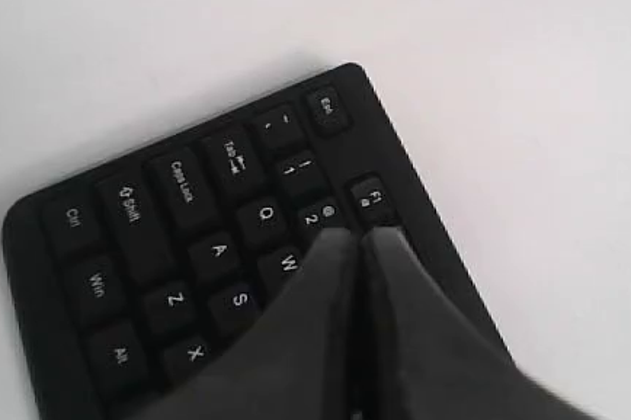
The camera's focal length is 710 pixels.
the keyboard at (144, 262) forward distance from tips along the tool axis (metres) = 0.107
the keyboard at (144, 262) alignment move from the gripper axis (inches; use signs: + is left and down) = [+2.7, +2.2]
